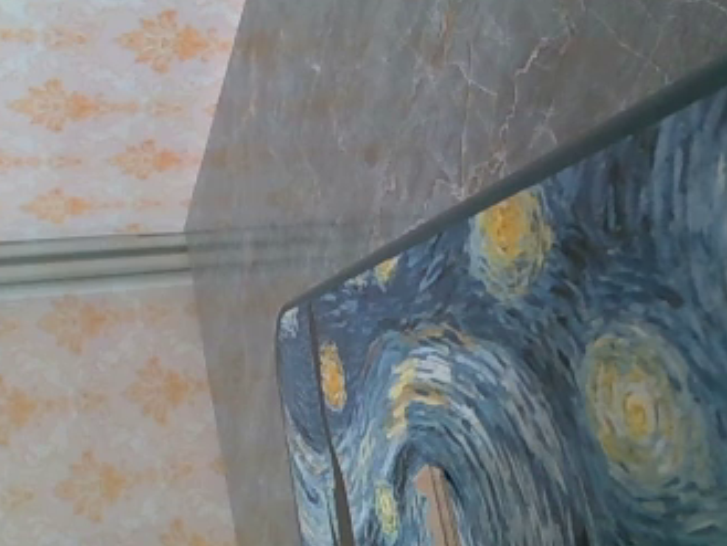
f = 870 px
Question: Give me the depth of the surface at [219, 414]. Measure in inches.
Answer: I'd say 26.3 in.

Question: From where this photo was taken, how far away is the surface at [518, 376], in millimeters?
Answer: Maybe 100 mm.

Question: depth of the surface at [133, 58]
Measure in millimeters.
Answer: Roughly 549 mm from the viewpoint.

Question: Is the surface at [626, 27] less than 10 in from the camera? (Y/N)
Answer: Y

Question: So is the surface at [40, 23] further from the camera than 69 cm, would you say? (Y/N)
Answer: N

